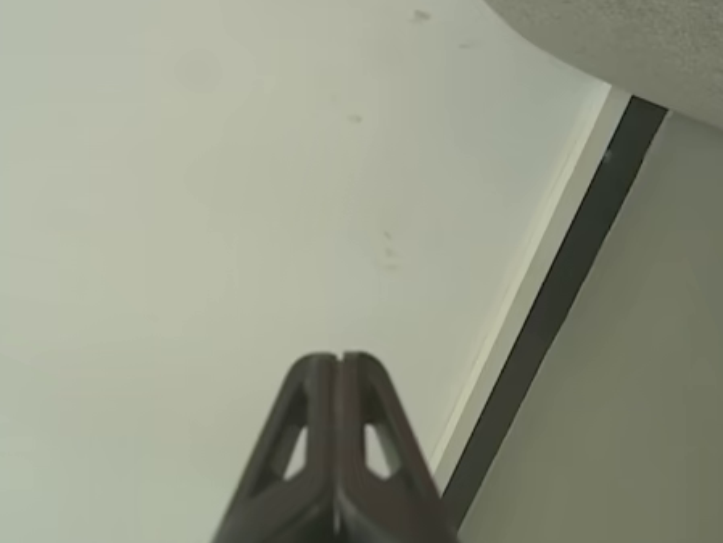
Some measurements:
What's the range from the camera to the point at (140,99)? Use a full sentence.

The camera sees the point at (140,99) at a depth of 614 millimetres.

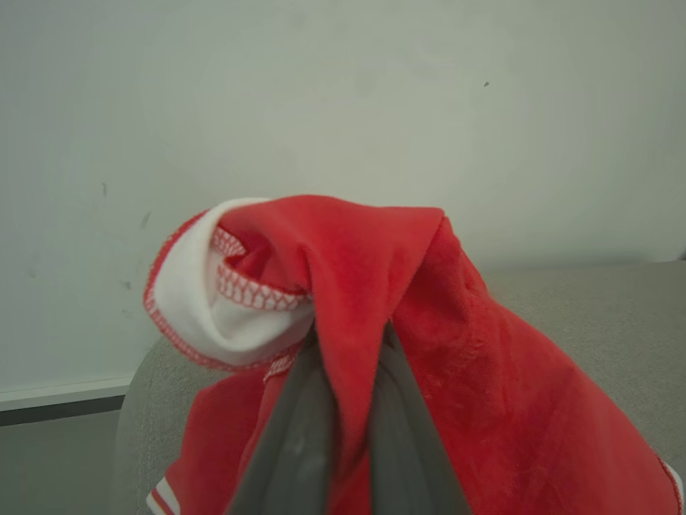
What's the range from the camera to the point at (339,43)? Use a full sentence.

The camera sees the point at (339,43) at a depth of 326 millimetres.

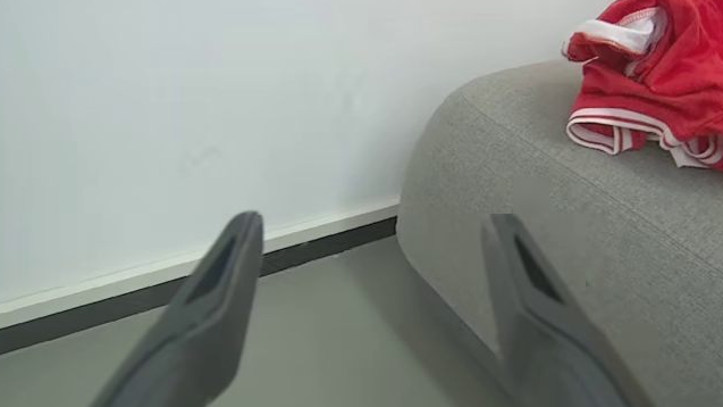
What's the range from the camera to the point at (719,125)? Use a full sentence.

The camera sees the point at (719,125) at a depth of 411 millimetres.

